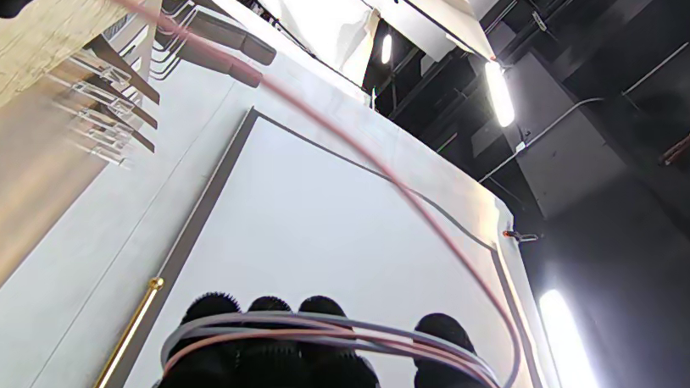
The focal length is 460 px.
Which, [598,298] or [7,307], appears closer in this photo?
[7,307]

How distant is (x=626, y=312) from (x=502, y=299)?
1709 mm

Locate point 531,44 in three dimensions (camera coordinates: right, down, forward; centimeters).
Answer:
(184.0, -146.9, 447.8)

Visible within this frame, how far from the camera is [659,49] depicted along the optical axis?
3.427m

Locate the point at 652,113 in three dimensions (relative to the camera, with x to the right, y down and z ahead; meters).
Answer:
(2.287, -0.595, 3.366)

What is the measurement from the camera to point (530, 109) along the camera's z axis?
3.935m

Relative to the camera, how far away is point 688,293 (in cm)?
223.4

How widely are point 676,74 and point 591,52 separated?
2.614 feet

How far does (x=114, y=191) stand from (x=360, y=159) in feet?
2.276

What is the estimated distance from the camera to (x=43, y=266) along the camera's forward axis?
0.589 metres

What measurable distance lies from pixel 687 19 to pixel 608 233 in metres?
1.801

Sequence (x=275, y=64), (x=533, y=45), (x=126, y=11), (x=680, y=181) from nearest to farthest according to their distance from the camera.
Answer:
1. (x=126, y=11)
2. (x=275, y=64)
3. (x=680, y=181)
4. (x=533, y=45)

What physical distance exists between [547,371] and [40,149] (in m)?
1.172

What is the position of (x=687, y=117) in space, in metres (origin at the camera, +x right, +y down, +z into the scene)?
(2.357, -0.527, 3.100)

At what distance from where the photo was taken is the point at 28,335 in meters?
0.535

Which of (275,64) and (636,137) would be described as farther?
(636,137)

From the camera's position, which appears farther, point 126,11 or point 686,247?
point 686,247

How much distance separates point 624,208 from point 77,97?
292.6 centimetres

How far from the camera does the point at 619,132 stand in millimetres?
3245

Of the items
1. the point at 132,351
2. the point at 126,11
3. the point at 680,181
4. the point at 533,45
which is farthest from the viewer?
the point at 533,45

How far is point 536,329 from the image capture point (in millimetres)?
1245

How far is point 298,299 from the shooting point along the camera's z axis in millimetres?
830

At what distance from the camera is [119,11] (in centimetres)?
81.2
